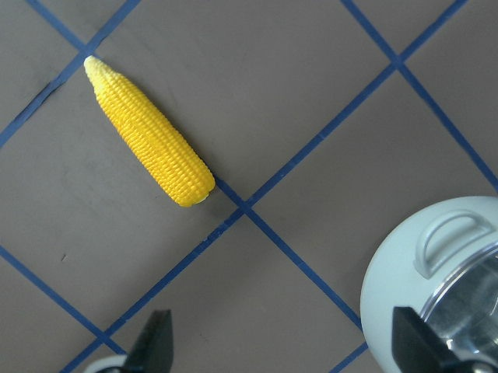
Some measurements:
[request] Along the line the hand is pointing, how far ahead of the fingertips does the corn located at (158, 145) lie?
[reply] 20.8 cm.
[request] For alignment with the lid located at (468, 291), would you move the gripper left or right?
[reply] Right.
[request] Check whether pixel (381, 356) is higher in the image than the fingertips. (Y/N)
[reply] N.
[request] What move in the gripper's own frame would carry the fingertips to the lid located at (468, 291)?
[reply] 23.5 cm to the right, then 8.7 cm down, then 24.0 cm forward.
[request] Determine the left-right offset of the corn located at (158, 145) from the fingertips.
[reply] 10.5 cm to the left.
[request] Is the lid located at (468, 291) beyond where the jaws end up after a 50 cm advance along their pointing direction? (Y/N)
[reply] N.
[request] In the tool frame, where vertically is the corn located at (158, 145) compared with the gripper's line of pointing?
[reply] 7.8 cm up.
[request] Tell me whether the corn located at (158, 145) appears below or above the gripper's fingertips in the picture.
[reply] Above.
